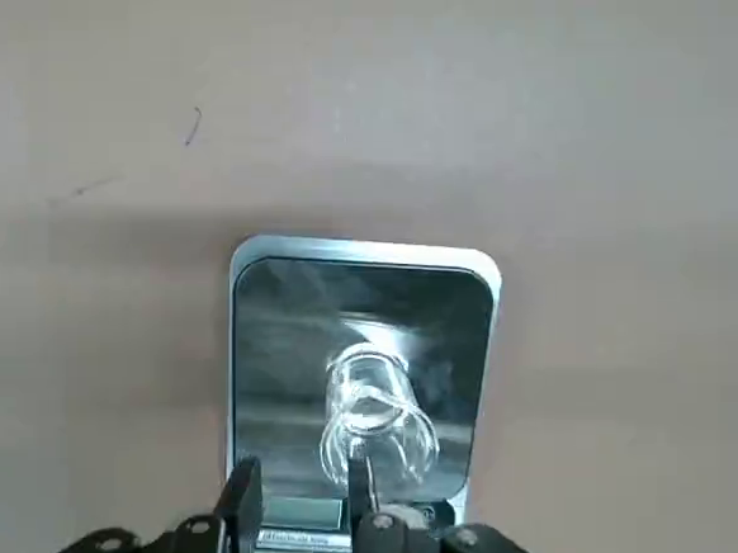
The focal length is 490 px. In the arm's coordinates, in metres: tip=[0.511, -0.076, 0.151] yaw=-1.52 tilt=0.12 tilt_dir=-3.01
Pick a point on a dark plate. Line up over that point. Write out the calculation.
Dark plate: pixel (282, 330)
Spot straight below the gripper: (316, 355)
Offset right in the image ~ -0.018 m
Offset up in the image ~ 0.014 m
Image right, in the arm's axes = (cos(yaw), sin(yaw)) = (cos(-1.52), sin(-1.52)) = (0.051, -0.999)
Image up, in the arm's axes = (-sin(yaw), cos(yaw)) = (0.999, 0.051)
Move = offset right * image right + offset up * image up = -0.018 * (0.051, -0.999) + 0.014 * (0.999, 0.051) = (0.013, 0.019) m
New position = tip + move = (0.511, -0.076) + (0.013, 0.019) = (0.524, -0.057) m
Distance to move = sqrt(0.013**2 + 0.019**2) = 0.023 m
Lined up to begin with (within 0.02 m)? 0.023 >= 0.02, so no
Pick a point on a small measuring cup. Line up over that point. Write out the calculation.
Small measuring cup: pixel (378, 425)
Spot straight below the gripper: (316, 355)
Offset right in the image ~ 0.033 m
Offset up in the image ~ -0.037 m
Image right, in the arm's axes = (cos(yaw), sin(yaw)) = (cos(-1.52), sin(-1.52)) = (0.051, -0.999)
Image up, in the arm's axes = (-sin(yaw), cos(yaw)) = (0.999, 0.051)
Move = offset right * image right + offset up * image up = 0.033 * (0.051, -0.999) + (-0.037) * (0.999, 0.051) = (-0.035, -0.035) m
New position = tip + move = (0.511, -0.076) + (-0.035, -0.035) = (0.476, -0.111) m
Distance to move = sqrt((-0.035)**2 + (-0.035)**2) = 0.049 m
Lined up to begin with (within 0.02 m)? 0.049 >= 0.02, so no
